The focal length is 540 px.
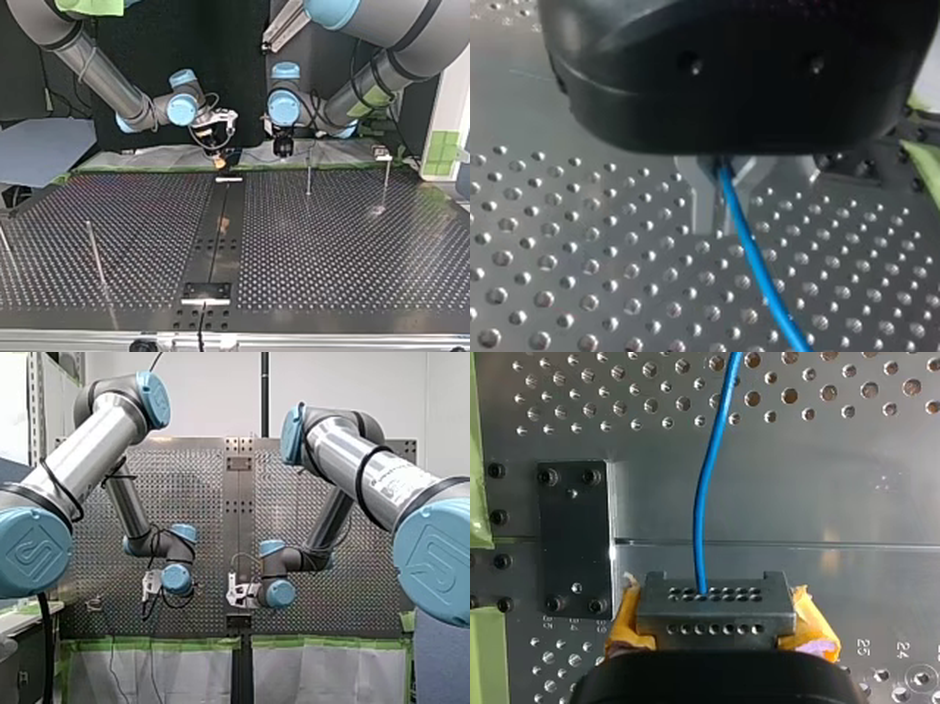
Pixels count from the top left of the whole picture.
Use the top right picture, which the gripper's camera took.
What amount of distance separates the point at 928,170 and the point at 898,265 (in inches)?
4.30

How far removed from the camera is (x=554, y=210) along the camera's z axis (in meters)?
0.27

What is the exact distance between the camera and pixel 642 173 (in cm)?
31.8

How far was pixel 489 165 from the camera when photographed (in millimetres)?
280

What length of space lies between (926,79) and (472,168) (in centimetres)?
42.1

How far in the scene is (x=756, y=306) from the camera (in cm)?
27.4

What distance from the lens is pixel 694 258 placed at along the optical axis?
0.927 ft

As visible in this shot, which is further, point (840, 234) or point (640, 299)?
point (840, 234)

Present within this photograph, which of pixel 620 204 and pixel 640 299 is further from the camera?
pixel 620 204

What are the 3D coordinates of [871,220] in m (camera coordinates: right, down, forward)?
(0.106, 0.029, 0.352)

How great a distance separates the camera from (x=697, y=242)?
0.29 m

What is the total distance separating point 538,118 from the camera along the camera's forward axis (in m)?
0.32

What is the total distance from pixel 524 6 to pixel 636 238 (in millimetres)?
212

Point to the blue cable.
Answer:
(758, 266)

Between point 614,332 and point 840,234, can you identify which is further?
point 840,234

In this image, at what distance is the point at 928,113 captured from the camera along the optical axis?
0.48 m

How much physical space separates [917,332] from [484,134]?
26.2 centimetres

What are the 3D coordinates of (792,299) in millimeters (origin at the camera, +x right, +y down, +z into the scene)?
(46, 65, 286)
